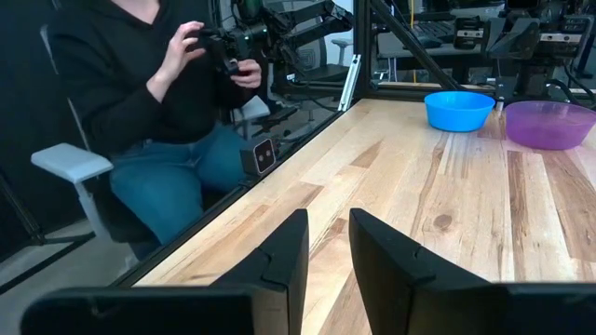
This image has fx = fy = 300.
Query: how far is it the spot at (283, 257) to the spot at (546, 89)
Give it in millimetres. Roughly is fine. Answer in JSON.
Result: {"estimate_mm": 758}
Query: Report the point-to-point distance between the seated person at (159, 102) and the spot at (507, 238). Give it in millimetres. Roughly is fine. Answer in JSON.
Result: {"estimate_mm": 608}
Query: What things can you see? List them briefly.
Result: Two bowls, a wooden table, a seated person, chairs, robotic equipment, gripper fingers.
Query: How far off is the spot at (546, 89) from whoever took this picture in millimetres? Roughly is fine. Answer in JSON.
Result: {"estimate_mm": 609}
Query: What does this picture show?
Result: It shows your gripper over a wooden table with two bowls on it, while a person sits beside the table handling a black device.
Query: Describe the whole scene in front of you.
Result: A light wooden tabletop stretches out beyond your dark gripper fingers, with a blue bowl and a purple bowl towards the far right. On the left, a person in a dark top and blue trousers sits in a chair, holding a black device. Office chairs, a dark metal frame and other equipment are in the background.
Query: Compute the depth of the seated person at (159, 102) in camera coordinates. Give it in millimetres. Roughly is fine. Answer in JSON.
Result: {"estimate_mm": 601}
